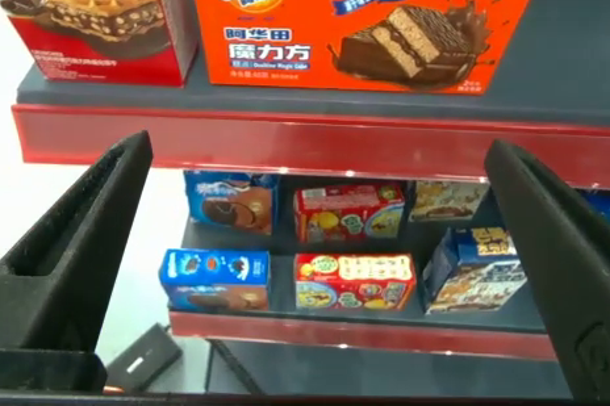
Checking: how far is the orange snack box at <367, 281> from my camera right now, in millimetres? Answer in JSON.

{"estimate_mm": 503}

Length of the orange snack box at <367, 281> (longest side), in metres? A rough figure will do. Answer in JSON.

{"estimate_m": 0.14}

